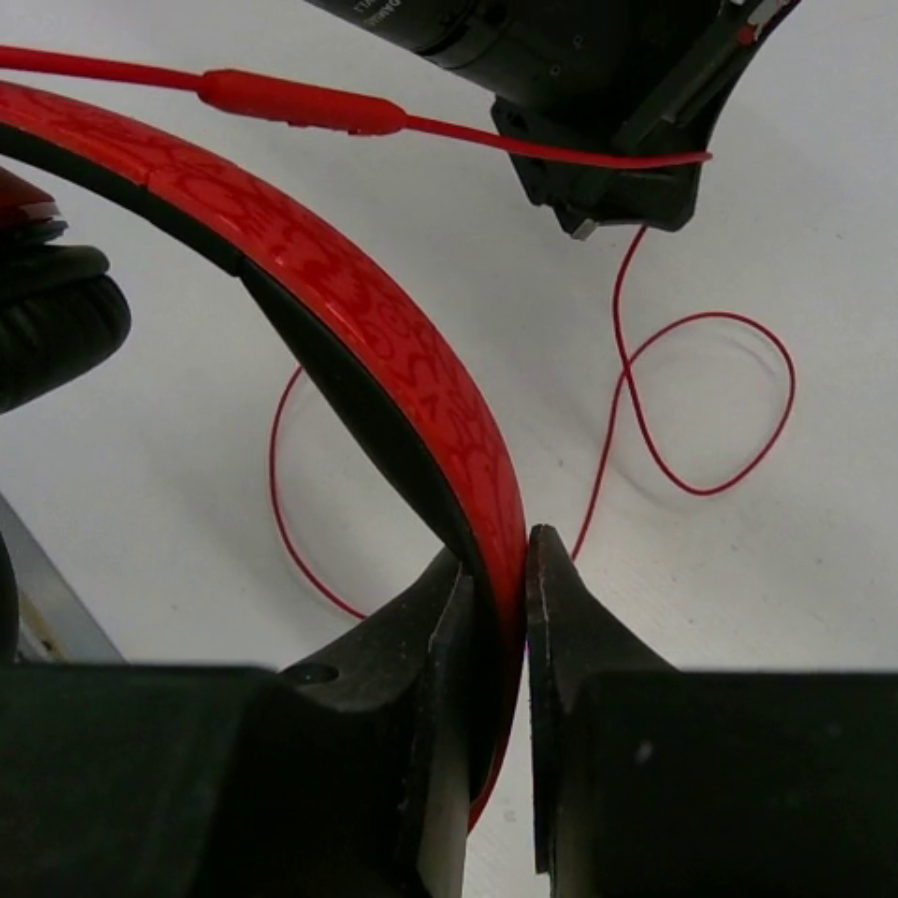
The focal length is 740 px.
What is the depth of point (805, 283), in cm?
46.0
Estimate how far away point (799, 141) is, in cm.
49.3
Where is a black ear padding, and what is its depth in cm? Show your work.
Pixel: (36, 317)
Edge pixels: (17, 254), (39, 394)
Apparent size = √((39 − 17)² + (394 − 254)²) = 142 px
Actual size ≈ 2.2 cm
Distance = focal length × actual size / apparent size = 740 × 2.2 / 142 = 11.5 cm
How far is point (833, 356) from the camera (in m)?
0.446
